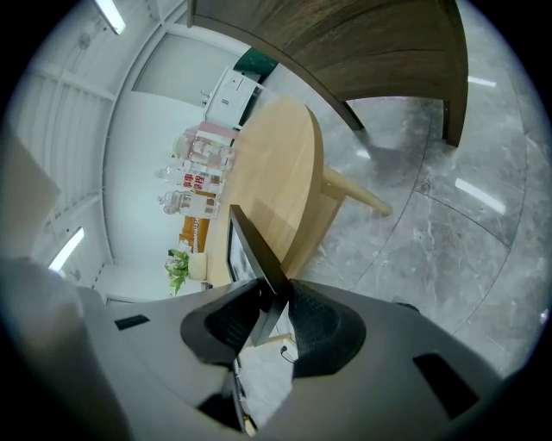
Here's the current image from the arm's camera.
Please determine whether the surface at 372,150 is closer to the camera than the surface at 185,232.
yes
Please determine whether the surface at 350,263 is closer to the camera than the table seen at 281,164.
no
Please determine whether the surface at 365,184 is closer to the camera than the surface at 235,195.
no
